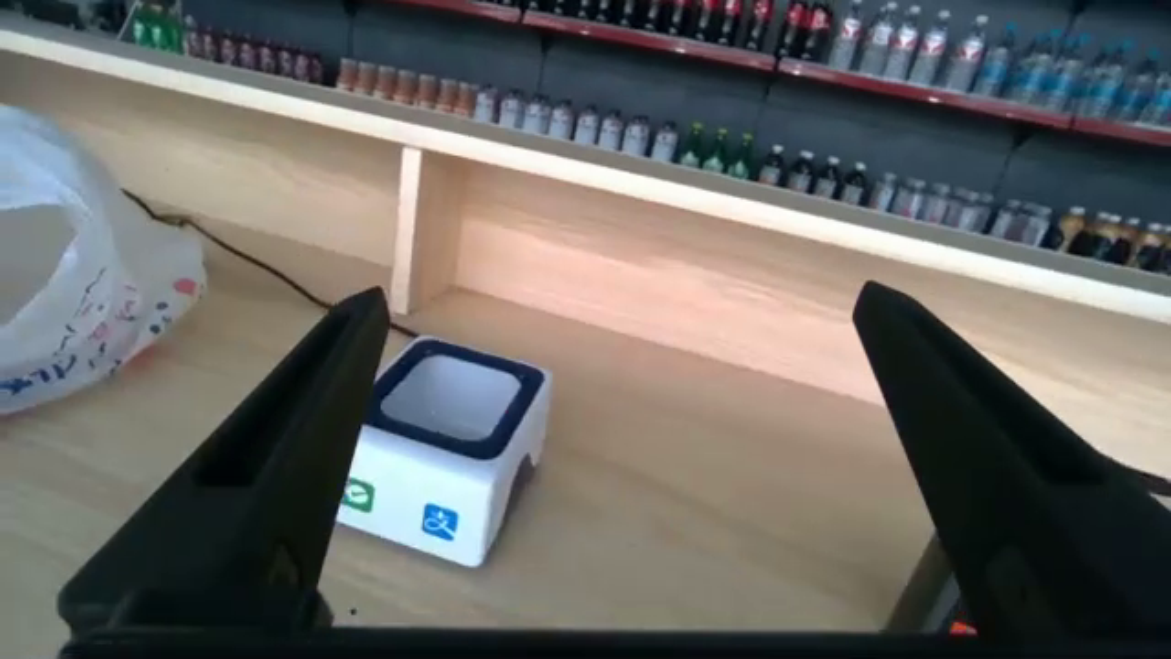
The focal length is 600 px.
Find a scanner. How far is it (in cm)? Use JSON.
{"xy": [449, 449], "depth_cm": 30.8}
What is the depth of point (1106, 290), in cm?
41.2
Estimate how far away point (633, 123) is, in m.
2.022
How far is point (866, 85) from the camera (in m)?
1.680
